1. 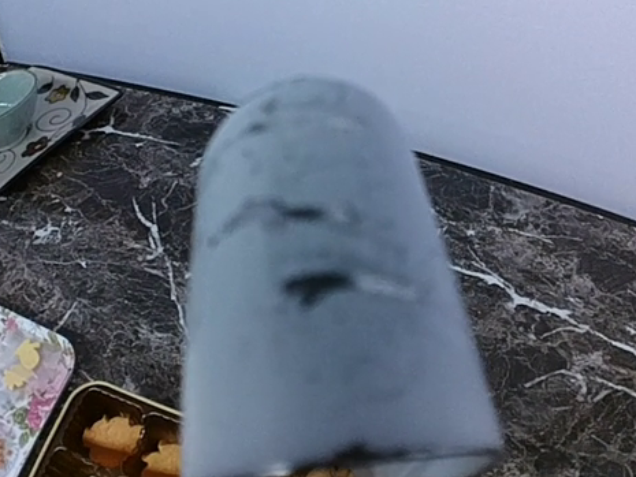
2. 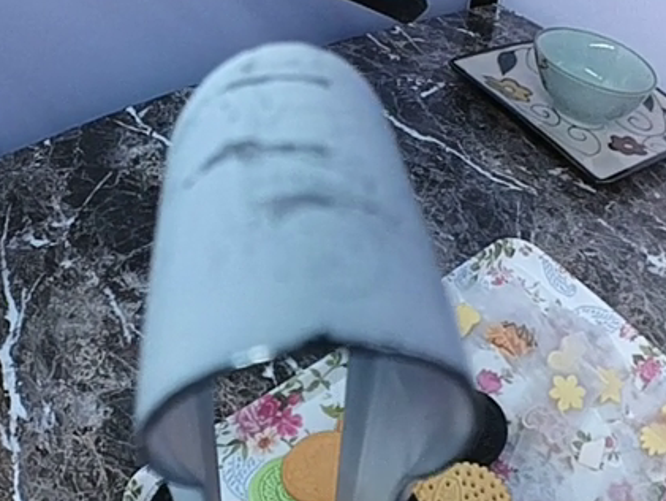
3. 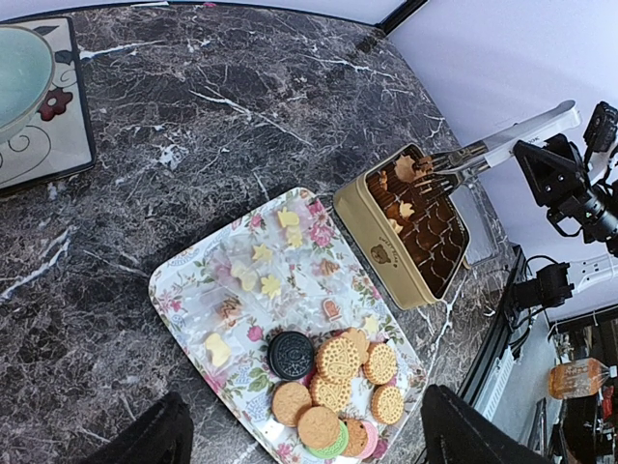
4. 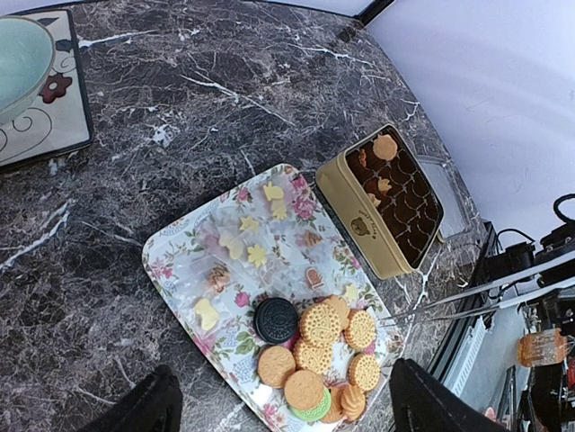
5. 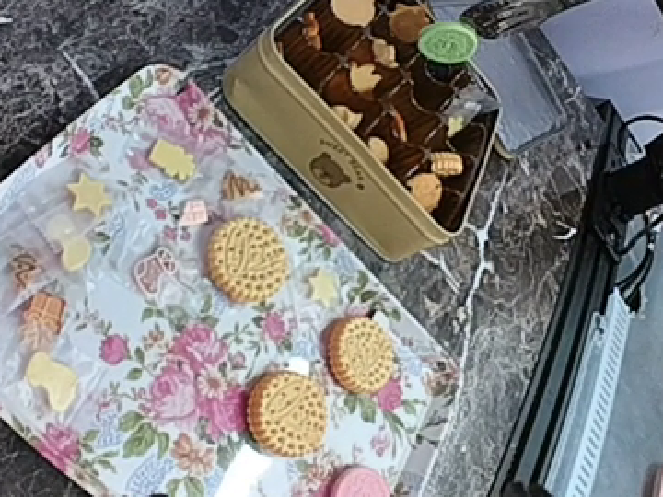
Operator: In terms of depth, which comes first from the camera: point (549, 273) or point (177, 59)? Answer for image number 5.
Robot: point (177, 59)
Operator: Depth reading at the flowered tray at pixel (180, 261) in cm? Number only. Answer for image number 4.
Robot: 26.6
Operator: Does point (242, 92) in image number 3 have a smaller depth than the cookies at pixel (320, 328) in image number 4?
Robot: No
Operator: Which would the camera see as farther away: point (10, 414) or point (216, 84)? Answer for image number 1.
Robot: point (216, 84)
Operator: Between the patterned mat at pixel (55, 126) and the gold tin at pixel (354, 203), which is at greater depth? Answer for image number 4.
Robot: gold tin
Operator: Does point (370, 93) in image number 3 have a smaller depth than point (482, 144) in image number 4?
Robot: Yes
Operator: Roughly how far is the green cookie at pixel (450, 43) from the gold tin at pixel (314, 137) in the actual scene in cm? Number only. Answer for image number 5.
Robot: 12.3
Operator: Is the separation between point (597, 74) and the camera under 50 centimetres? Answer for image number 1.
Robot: Yes
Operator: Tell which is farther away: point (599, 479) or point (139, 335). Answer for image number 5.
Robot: point (599, 479)
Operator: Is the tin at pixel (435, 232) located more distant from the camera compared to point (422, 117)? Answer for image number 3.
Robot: No
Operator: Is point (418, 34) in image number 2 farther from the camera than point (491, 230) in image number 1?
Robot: Yes
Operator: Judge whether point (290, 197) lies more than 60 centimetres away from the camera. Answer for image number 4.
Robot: No
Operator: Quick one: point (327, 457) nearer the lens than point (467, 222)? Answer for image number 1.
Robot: Yes
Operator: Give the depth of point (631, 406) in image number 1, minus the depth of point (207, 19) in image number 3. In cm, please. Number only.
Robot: -8.9
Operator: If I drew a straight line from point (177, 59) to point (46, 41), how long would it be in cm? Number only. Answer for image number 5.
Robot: 8.7
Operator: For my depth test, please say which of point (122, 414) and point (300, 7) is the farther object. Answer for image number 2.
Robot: point (300, 7)
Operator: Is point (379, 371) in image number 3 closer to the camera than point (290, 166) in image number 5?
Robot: Yes
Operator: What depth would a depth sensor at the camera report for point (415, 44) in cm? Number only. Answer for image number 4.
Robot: 74.0
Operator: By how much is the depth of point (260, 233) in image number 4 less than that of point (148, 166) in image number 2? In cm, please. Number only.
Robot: 9.5
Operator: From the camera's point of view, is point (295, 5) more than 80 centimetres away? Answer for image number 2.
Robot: No
